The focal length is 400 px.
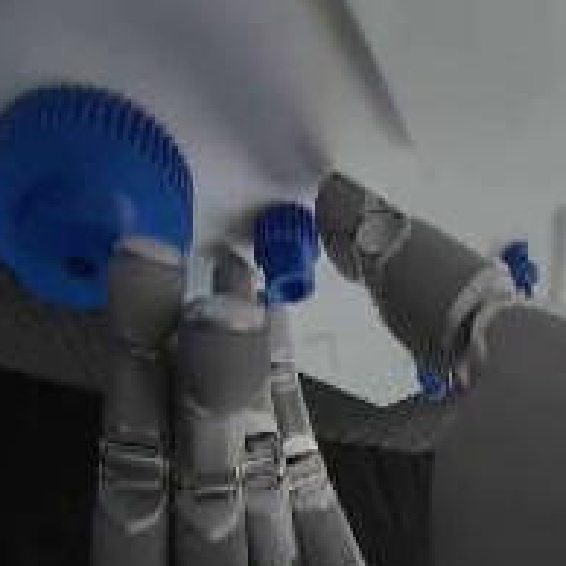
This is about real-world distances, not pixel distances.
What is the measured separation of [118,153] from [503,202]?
0.128m

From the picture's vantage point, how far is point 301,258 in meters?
0.121

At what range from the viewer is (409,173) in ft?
0.398

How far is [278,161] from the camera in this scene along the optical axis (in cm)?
11.4

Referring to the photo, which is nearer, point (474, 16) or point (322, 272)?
point (474, 16)

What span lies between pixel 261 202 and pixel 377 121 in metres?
0.042

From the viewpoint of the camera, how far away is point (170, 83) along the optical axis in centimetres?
9.0

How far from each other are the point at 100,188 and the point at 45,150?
0.015m

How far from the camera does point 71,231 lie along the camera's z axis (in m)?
0.090

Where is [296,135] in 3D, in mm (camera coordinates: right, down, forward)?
(3, -32, 107)

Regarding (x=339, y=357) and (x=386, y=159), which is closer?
(x=386, y=159)

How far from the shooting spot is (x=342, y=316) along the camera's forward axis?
0.633 ft

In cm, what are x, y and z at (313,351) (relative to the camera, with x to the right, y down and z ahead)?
(1.7, 3.1, 22.2)

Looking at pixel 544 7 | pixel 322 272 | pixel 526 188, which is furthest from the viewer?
pixel 322 272

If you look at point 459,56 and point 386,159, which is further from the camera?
point 386,159

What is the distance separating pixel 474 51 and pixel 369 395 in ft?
0.855

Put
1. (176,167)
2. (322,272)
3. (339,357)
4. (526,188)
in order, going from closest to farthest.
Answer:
(176,167)
(526,188)
(322,272)
(339,357)

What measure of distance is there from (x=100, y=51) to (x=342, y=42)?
0.176 feet

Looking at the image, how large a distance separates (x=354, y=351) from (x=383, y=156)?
0.438 ft

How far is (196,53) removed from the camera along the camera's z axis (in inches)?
3.38

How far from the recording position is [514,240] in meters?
0.154

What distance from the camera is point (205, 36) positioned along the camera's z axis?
83mm

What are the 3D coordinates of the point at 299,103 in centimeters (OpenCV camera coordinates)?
(0.3, -3.7, 9.9)
